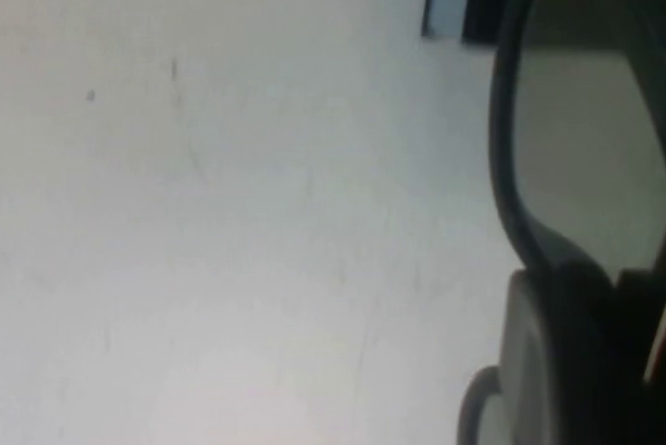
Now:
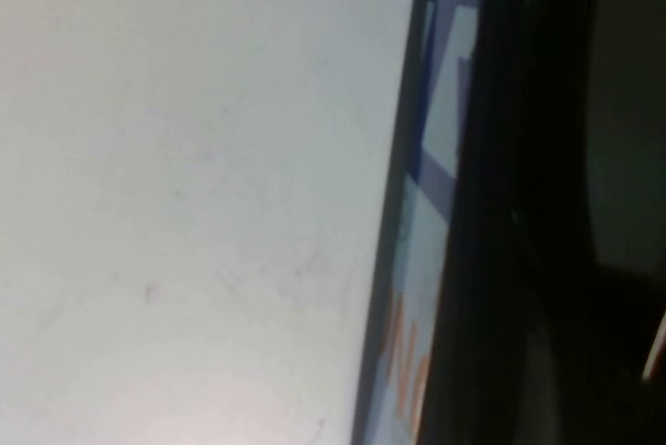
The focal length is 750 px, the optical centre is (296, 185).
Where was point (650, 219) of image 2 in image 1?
out of view
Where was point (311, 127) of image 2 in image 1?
out of view
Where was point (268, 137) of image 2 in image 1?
out of view
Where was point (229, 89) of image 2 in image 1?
out of view
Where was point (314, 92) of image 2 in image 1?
out of view
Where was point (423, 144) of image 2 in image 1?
out of view
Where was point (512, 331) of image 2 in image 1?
on the gripper
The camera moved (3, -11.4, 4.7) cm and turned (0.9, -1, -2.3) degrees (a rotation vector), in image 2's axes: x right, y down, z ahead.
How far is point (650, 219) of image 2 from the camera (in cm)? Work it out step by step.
Match in image 1: out of view, so can't triangulate
Depth ≈ 12.2 cm
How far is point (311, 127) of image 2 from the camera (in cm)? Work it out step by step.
Match in image 1: out of view, so can't triangulate
Depth ≈ 14.4 cm
